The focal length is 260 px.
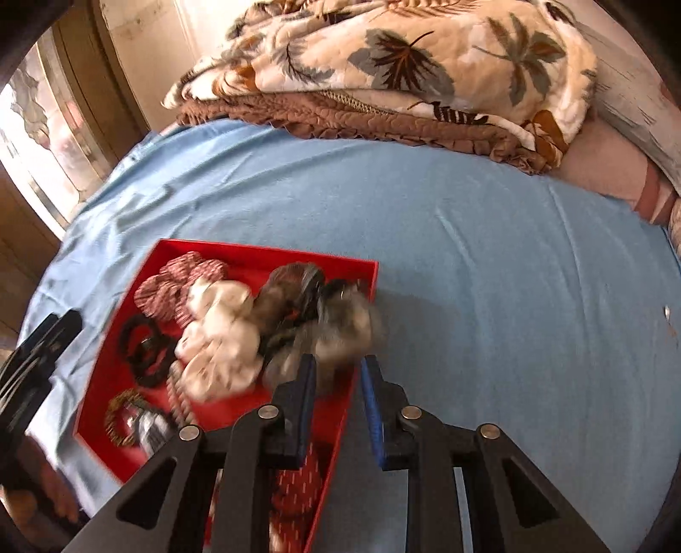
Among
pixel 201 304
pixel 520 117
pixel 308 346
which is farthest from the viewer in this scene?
pixel 520 117

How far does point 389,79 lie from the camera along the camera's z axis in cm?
25.8

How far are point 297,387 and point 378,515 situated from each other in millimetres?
129

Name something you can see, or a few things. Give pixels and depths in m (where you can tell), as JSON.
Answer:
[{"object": "blurred grey scrunchie", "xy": [340, 323], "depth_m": 0.143}, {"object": "blue sheet", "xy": [510, 277], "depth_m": 0.211}, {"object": "white scrunchie", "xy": [221, 335], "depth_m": 0.149}, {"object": "tray", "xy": [127, 297], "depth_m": 0.201}, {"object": "pink pillow", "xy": [616, 169]}]

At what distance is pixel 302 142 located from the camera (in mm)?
374

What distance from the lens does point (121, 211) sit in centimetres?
33.8

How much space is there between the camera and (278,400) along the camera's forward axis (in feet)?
0.27

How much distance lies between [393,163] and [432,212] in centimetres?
10.8

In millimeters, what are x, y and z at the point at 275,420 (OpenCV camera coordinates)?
(-18, 38, 71)

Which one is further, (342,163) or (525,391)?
(342,163)

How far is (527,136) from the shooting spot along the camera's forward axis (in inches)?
10.55

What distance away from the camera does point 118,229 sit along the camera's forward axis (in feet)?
0.95

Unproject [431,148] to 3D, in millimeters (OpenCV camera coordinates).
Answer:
(147, -225, 339)

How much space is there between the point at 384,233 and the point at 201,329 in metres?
0.19

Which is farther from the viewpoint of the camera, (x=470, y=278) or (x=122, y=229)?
(x=122, y=229)

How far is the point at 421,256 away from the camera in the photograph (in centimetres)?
23.3

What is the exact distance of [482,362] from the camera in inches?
6.99

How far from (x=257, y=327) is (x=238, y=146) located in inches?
14.35
